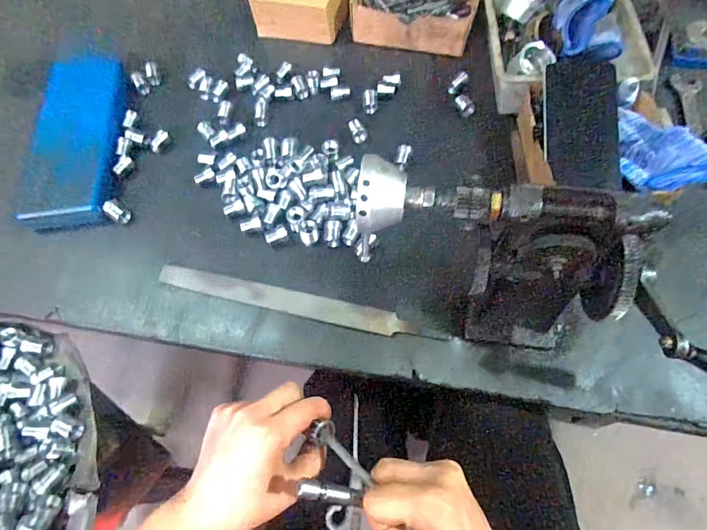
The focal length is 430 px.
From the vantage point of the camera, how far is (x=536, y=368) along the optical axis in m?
0.402

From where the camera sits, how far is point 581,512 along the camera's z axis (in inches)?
37.07

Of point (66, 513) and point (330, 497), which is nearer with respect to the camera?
point (330, 497)

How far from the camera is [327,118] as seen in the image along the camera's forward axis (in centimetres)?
55.7

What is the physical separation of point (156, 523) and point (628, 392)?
39.7cm

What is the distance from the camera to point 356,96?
22.36 inches

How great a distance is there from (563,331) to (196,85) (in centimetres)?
54.3

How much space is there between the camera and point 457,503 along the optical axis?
9.84 inches

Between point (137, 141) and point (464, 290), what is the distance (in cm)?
43.1

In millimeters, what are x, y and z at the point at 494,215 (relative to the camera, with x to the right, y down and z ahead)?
(94, -33, 286)

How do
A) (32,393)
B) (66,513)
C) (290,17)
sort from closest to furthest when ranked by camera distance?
(66,513) < (32,393) < (290,17)

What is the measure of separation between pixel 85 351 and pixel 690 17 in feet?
3.887

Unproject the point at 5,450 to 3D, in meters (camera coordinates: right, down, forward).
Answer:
(-0.332, 0.177, 0.408)

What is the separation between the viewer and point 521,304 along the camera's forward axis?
1.352 feet

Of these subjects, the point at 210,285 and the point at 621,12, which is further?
the point at 621,12

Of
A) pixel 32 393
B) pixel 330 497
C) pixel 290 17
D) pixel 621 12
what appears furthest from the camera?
pixel 290 17

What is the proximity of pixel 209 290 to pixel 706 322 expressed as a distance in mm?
495

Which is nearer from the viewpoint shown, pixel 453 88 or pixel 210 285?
pixel 210 285

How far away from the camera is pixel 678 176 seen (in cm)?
42.0

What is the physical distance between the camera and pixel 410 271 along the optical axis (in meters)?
0.427

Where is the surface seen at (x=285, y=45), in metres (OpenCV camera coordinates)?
(-0.098, -0.315, 0.612)

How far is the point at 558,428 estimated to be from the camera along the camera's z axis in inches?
38.60

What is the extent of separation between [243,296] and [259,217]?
9.0cm
